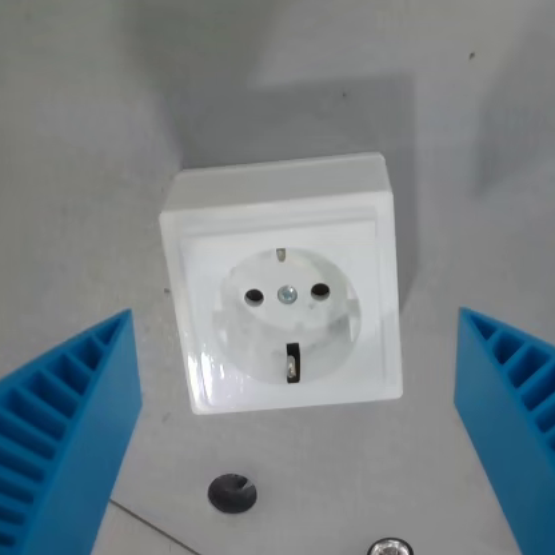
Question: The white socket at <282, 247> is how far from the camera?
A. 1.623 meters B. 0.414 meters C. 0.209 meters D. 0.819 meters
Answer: C

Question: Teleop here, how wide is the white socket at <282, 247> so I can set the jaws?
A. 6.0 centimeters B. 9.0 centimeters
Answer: A

